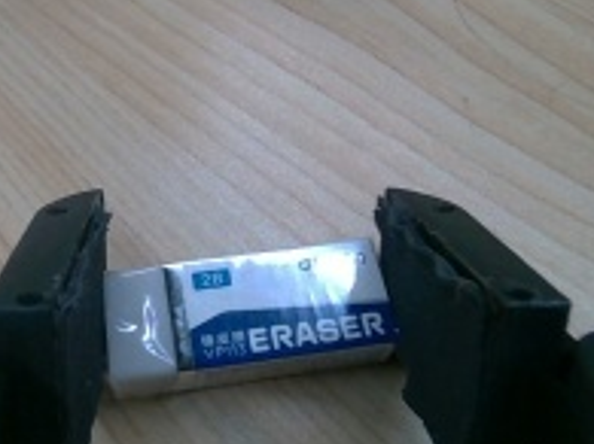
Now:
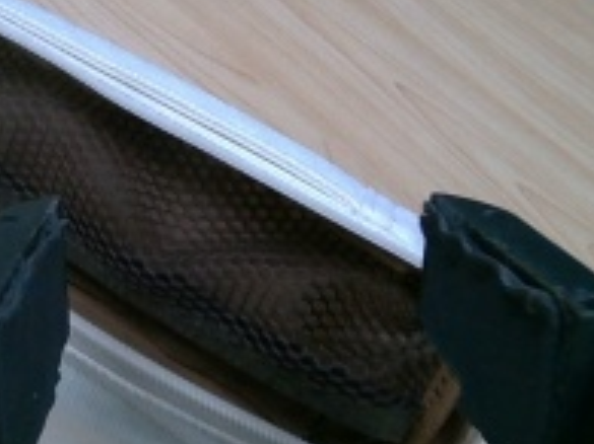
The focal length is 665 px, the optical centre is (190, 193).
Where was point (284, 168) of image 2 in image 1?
out of view
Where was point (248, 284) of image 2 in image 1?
out of view
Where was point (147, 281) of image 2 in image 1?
out of view
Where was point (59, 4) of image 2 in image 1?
out of view
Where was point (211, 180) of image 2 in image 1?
out of view
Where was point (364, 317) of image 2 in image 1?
out of view
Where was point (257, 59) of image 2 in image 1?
out of view
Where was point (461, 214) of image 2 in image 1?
on the gripper
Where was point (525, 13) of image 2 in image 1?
out of view
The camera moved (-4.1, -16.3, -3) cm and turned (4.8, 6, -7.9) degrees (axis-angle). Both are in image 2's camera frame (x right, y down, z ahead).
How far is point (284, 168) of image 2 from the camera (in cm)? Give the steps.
In image 1: out of view, so can't triangulate
Depth ≈ 15.0 cm
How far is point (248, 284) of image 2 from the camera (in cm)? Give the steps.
In image 1: out of view, so can't triangulate
Depth ≈ 17.0 cm
